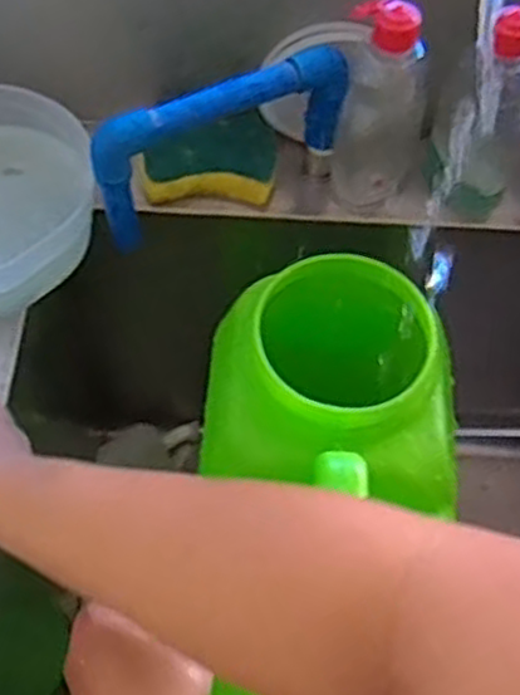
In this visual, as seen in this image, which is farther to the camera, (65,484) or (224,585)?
(65,484)

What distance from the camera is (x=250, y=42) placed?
1.955 feet

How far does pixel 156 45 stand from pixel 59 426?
424mm

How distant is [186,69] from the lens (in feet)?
2.03

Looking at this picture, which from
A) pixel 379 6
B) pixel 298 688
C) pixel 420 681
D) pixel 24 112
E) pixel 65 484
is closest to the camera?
pixel 420 681

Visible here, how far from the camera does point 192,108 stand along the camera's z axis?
525mm

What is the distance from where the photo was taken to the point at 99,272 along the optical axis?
0.84 metres

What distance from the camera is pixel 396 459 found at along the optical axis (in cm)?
53.6

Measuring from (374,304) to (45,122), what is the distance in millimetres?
272

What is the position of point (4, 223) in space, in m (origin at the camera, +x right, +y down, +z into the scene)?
(-0.175, -0.085, 0.578)

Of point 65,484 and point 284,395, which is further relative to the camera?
point 284,395

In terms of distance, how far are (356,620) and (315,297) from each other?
0.38 m

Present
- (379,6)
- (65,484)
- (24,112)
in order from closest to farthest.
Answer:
(65,484)
(379,6)
(24,112)

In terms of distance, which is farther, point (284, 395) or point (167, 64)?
point (167, 64)

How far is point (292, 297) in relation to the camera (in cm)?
65.0

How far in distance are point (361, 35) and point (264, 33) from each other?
0.08 metres

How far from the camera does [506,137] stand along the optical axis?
58.9 cm

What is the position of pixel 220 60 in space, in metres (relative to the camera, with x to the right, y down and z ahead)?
(-0.029, -0.208, 0.611)

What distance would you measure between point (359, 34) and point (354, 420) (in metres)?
0.25

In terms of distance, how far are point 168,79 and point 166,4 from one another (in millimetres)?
68

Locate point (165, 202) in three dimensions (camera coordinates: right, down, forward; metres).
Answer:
(-0.070, -0.107, 0.627)

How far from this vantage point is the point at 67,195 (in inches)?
22.95

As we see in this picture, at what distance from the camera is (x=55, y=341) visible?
0.84m
